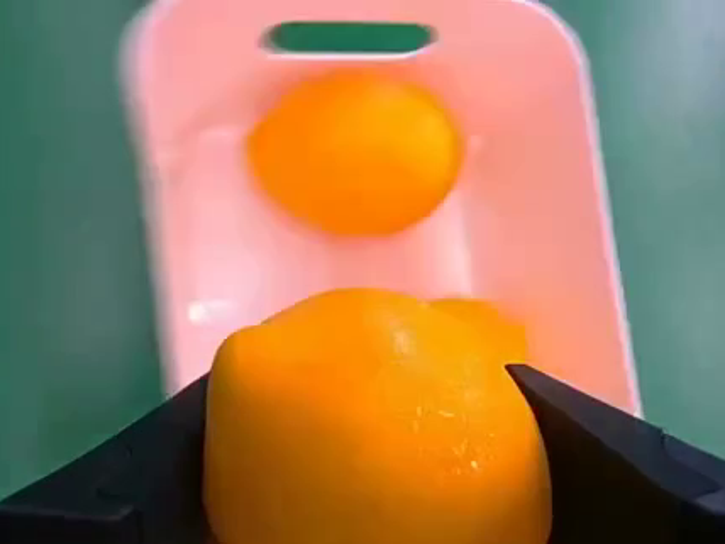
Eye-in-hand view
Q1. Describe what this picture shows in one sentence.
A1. A black gripper holds an orange, rounded fruit-like object above a pink tray on a green surface, with more orange fruit-like objects in the tray.

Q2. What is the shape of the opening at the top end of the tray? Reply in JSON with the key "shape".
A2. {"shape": "elongated slot with rounded ends"}

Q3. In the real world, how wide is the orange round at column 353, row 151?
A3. about 6.9 cm

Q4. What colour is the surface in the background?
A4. The surface in the background is green.

